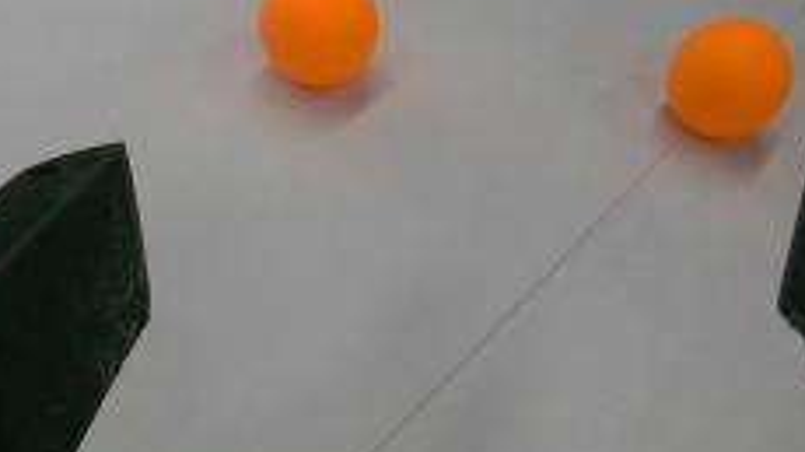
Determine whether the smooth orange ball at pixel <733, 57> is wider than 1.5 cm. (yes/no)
Yes.
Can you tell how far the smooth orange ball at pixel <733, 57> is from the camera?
243 mm.
